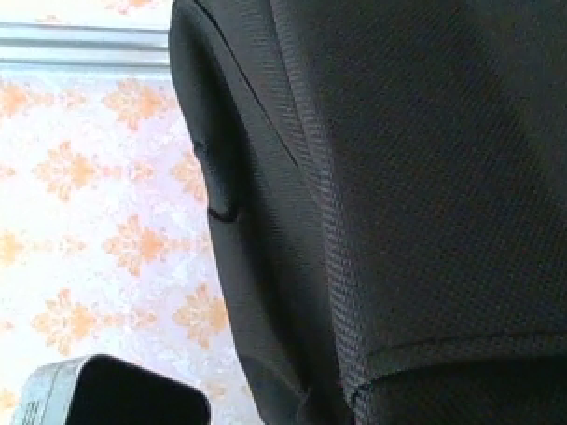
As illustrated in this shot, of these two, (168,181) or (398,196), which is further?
(168,181)

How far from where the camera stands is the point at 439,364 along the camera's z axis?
0.11 m

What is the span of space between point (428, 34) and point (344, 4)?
1.8 centimetres

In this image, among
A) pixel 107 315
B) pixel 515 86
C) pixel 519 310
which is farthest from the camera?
pixel 107 315

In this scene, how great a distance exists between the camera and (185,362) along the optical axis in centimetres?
70.0

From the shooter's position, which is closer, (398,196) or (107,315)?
(398,196)

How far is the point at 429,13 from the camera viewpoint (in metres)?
0.15

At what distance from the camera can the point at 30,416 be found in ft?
0.62

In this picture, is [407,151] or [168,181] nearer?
[407,151]

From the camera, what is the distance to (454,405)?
108 millimetres

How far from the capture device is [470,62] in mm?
143

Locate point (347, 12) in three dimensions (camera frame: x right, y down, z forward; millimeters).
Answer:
(13, -41, 147)

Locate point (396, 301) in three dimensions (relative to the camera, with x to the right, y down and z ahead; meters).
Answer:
(0.018, 0.014, 0.113)

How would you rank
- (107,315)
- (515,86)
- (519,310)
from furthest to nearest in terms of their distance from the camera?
(107,315), (515,86), (519,310)

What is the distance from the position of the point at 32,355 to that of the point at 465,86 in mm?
621

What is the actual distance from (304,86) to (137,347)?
0.59 m

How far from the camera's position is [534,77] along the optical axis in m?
0.14

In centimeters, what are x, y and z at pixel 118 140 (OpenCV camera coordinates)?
(-15.7, -6.9, 73.3)

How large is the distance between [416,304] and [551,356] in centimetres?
2.3

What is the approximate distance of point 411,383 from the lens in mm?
107

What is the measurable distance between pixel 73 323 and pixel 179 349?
0.10m

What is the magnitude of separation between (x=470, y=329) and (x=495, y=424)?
1.5cm

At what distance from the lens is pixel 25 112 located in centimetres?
72.5
